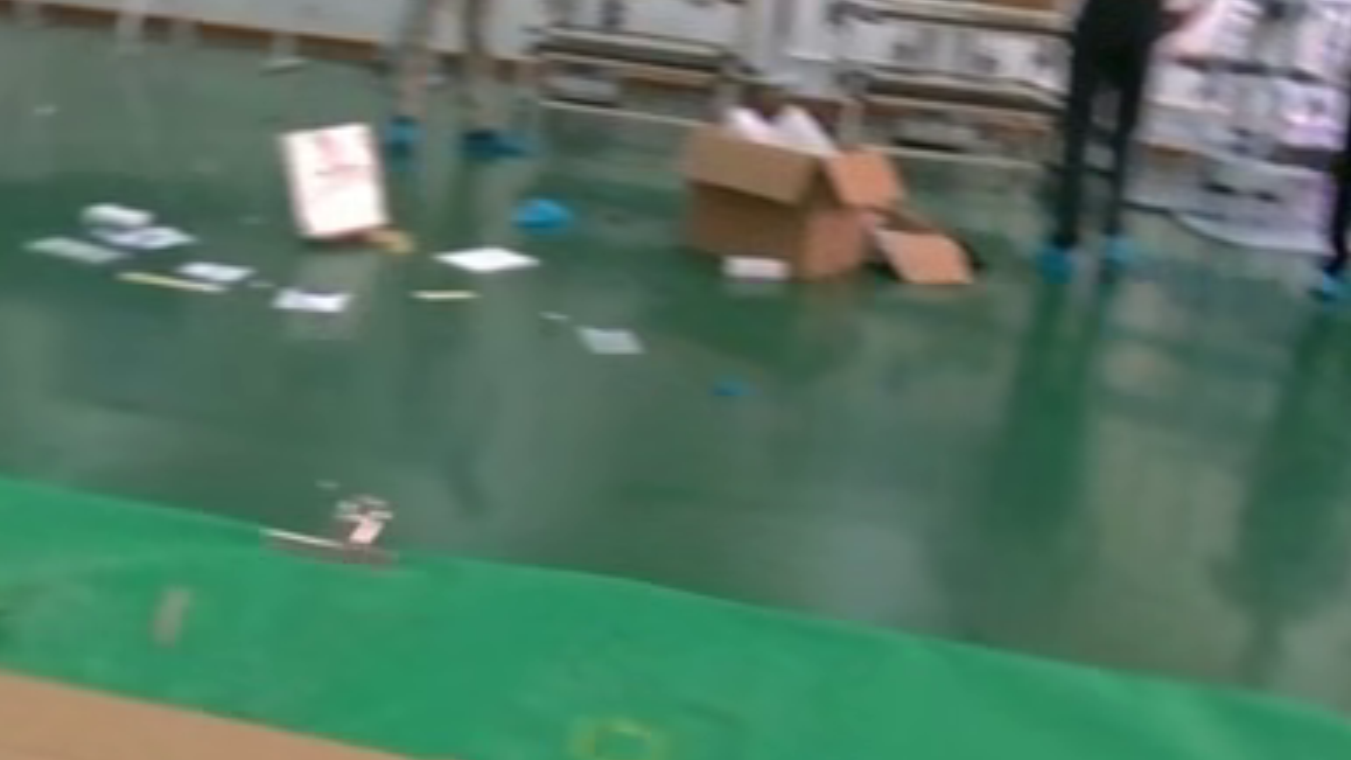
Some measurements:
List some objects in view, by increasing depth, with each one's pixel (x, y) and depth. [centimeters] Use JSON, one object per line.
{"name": "white board sign", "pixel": [334, 176], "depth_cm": 420.1}
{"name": "flattened brown cardboard box", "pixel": [806, 211], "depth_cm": 430.7}

